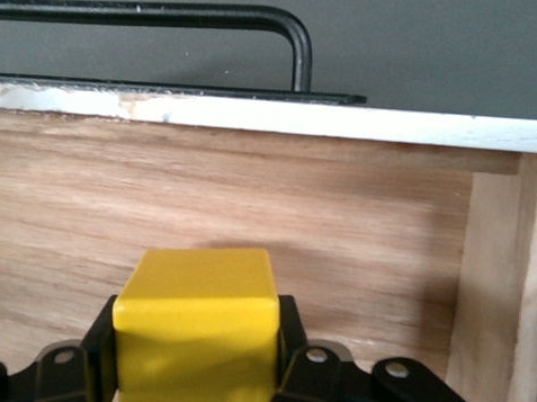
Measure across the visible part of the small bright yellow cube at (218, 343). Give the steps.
Actual size ≈ 4.5 cm
Opposite edges: (117, 343), (276, 343)
Size in the image = 276 - 117 = 159 px
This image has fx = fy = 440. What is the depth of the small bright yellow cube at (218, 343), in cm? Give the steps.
Depth = focal length × actual size / size in the image = 440 × 4.5 / 159 = 12.5 cm
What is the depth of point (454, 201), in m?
0.180
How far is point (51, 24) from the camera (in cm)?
31.1
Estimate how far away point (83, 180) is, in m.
0.206
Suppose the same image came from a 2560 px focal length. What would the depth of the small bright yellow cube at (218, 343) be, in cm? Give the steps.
Depth = focal length × actual size / size in the image = 2560 × 4.5 / 159 = 72.5 cm
